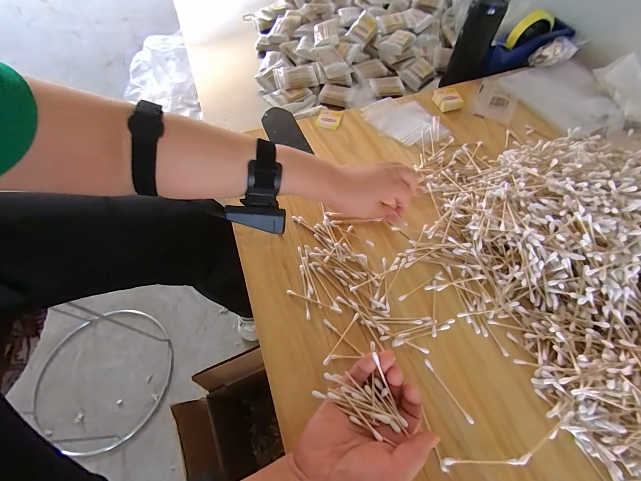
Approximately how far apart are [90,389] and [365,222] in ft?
2.746

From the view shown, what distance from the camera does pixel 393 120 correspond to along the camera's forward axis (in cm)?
52.8

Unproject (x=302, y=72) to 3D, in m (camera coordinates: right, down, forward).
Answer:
(-0.038, -0.358, 0.632)

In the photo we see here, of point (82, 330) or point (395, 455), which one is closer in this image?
point (395, 455)

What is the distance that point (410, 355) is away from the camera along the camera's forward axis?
33.5cm

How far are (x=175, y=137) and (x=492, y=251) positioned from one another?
395 millimetres

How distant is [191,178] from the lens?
305 millimetres

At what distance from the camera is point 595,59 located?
1.848ft

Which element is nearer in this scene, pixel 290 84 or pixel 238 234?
pixel 238 234

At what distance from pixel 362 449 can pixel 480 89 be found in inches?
24.71

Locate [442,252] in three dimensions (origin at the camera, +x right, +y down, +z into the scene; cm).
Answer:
(16.4, 1.6, 39.9)

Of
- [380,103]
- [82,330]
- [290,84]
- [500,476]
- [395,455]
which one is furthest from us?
[82,330]

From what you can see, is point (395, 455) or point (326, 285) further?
point (326, 285)

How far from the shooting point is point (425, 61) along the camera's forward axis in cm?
67.6

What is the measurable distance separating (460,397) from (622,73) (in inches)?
25.04

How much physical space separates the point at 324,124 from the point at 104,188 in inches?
14.27

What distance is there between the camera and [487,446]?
292mm

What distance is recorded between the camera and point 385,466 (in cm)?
23.9

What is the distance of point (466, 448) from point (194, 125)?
41.8 centimetres

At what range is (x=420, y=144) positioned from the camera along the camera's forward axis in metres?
0.497

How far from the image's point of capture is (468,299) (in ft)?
1.199

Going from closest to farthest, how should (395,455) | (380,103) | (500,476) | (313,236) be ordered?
(395,455) < (500,476) < (313,236) < (380,103)

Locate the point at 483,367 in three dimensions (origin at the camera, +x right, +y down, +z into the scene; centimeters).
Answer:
(18.0, 14.0, 32.8)
